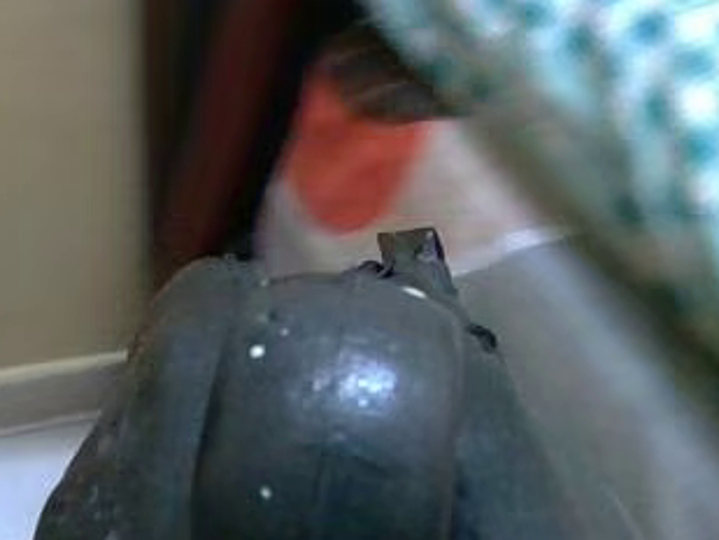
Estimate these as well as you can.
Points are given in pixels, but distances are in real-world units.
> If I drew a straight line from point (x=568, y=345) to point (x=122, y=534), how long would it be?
About 38.9 cm, straight-line.
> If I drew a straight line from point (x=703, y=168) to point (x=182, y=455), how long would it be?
About 35.6 cm, straight-line.
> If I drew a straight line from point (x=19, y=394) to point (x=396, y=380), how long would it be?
About 85.5 cm, straight-line.
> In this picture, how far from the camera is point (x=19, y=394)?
Somewhere near 84.8 cm.
